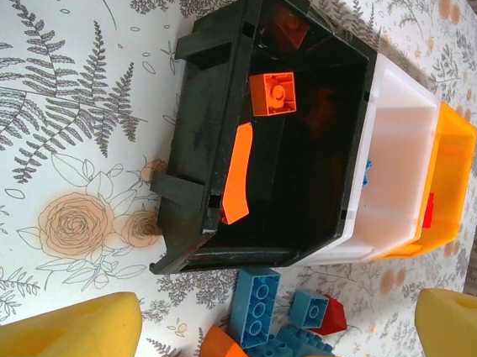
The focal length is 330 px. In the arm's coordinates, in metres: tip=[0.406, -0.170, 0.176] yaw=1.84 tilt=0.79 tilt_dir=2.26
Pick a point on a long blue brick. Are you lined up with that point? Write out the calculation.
Long blue brick: at (305, 343)
Going straight down, the gripper lands at: (111, 213)
Gap right in the picture ≈ 0.153 m
Gap up in the picture ≈ -0.152 m
Picture right, in the arm's axes = (cos(yaw), sin(yaw)) = (cos(1.84), sin(1.84)) = (-0.266, 0.964)
Picture up, in the arm's axes = (-sin(yaw), cos(yaw)) = (-0.964, -0.266)
Move = gap right × picture right + gap up × picture up = 0.153 × (-0.266, 0.964) + (-0.152) × (-0.964, -0.266) = (0.106, 0.188) m
Target = tip + move = (0.406, -0.170) + (0.106, 0.188) = (0.512, 0.018) m
Length of the move = √(0.106² + 0.188²) = 0.216 m
Lined up (within 0.02 m)? 0.216 ≥ 0.02, so no
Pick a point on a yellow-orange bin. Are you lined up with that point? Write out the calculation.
Yellow-orange bin: at (453, 150)
Going straight down, the gripper lands at: (111, 213)
Gap right in the picture ≈ 0.386 m
Gap up in the picture ≈ 0.022 m
Picture right, in the arm's axes = (cos(yaw), sin(yaw)) = (cos(1.84), sin(1.84)) = (-0.266, 0.964)
Picture up, in the arm's axes = (-sin(yaw), cos(yaw)) = (-0.964, -0.266)
Move = gap right × picture right + gap up × picture up = 0.386 × (-0.266, 0.964) + 0.022 × (-0.964, -0.266) = (-0.124, 0.366) m
Target = tip + move = (0.406, -0.170) + (-0.124, 0.366) = (0.282, 0.196) m
Length of the move = √((-0.124)² + 0.366²) = 0.386 m
Lined up (within 0.02 m)? 0.386 ≥ 0.02, so no
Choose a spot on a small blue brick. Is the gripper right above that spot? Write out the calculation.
Small blue brick: at (309, 307)
Going straight down, the gripper lands at: (111, 213)
Gap right in the picture ≈ 0.171 m
Gap up in the picture ≈ -0.125 m
Picture right, in the arm's axes = (cos(yaw), sin(yaw)) = (cos(1.84), sin(1.84)) = (-0.266, 0.964)
Picture up, in the arm's axes = (-sin(yaw), cos(yaw)) = (-0.964, -0.266)
Move = gap right × picture right + gap up × picture up = 0.171 × (-0.266, 0.964) + (-0.125) × (-0.964, -0.266) = (0.075, 0.198) m
Target = tip + move = (0.406, -0.170) + (0.075, 0.198) = (0.481, 0.028) m
Length of the move = √(0.075² + 0.198²) = 0.212 m
Lined up (within 0.02 m)? 0.212 ≥ 0.02, so no
